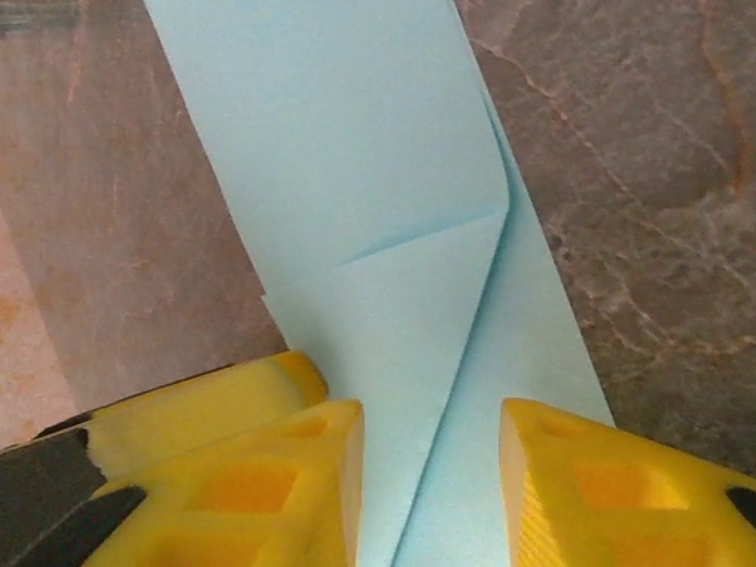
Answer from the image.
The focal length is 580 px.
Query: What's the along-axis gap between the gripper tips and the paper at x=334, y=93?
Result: 45 millimetres
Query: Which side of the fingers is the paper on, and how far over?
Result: Left by 20 millimetres
